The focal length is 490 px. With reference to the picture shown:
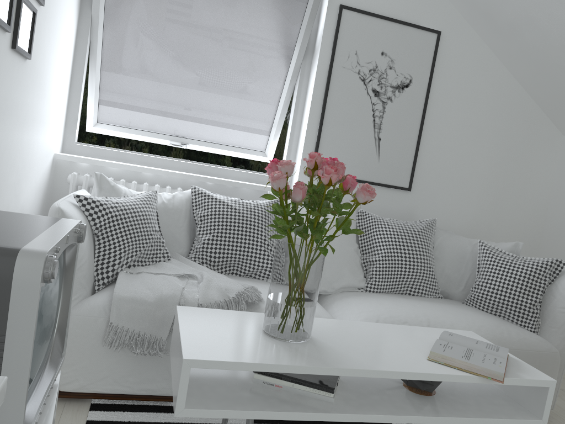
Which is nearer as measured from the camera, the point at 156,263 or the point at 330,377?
the point at 330,377

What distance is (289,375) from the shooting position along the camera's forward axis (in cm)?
152

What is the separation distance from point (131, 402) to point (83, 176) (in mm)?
1305

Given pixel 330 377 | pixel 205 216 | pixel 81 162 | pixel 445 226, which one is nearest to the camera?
pixel 330 377

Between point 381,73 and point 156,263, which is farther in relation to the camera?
point 381,73

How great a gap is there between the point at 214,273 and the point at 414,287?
1143mm

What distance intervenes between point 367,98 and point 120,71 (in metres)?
1.58

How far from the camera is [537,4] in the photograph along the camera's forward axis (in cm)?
274

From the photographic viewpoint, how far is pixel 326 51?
3.07 metres

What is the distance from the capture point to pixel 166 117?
10.9 feet

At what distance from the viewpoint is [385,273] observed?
2.68 meters

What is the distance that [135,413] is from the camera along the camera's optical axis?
1.92 m

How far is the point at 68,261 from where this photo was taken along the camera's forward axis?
114 cm

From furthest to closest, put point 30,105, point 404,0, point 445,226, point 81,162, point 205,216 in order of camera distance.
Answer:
point 445,226 > point 404,0 > point 81,162 > point 205,216 > point 30,105

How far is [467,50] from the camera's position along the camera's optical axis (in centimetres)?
331

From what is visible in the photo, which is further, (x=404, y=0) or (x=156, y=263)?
(x=404, y=0)

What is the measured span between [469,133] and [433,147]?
290 mm

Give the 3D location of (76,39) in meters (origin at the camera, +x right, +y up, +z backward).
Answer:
(-1.20, 1.00, -2.84)

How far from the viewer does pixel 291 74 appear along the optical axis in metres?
3.22

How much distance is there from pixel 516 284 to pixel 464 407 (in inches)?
48.2

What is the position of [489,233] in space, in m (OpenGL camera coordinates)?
(1.49, -0.16, -3.54)

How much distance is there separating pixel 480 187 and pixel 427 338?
1.98 m

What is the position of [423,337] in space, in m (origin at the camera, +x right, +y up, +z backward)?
(0.52, -0.47, -1.82)
